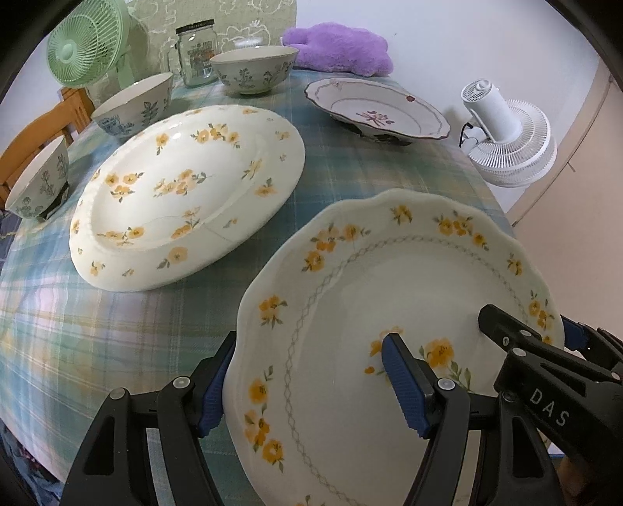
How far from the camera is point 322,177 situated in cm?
18.7

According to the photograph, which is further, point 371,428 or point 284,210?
point 284,210

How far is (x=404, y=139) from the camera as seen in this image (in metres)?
0.202

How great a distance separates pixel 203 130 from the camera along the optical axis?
0.611 ft

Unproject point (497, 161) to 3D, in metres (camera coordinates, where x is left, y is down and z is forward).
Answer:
(-0.432, -0.260, 0.397)

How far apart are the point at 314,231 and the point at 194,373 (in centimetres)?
8.5

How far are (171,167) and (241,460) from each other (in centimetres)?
22.5

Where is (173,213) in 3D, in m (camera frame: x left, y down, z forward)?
(0.106, -0.044, 0.154)

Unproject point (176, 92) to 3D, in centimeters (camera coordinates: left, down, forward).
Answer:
(26.0, -33.7, 29.7)

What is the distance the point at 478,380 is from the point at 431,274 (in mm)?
77

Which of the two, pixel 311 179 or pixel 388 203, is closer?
pixel 388 203

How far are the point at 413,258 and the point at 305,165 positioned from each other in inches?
4.74

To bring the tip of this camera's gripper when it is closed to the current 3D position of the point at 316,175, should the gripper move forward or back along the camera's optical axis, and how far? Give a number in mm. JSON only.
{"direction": "forward", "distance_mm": 57}

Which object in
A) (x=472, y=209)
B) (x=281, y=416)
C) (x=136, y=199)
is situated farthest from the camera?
(x=136, y=199)

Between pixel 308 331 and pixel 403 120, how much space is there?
0.285 metres

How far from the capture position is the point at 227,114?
7.18 inches

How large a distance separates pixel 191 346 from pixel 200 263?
0.166 feet

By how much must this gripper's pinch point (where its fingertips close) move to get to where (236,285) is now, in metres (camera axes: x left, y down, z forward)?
(0.046, -0.026, 0.008)

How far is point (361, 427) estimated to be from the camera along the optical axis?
0.333 feet

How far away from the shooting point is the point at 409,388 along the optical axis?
7.7 cm

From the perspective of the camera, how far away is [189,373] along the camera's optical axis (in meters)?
0.112

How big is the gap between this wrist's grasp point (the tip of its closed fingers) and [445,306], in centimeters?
8.3

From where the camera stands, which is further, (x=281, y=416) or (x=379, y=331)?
(x=379, y=331)

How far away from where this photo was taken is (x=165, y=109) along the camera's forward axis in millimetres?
212

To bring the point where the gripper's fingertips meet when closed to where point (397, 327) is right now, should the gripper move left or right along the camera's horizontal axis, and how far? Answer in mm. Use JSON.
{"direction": "right", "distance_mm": 47}

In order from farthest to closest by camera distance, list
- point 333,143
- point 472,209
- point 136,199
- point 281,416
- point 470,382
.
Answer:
point 333,143 → point 136,199 → point 472,209 → point 470,382 → point 281,416

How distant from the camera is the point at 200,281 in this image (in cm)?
13.7
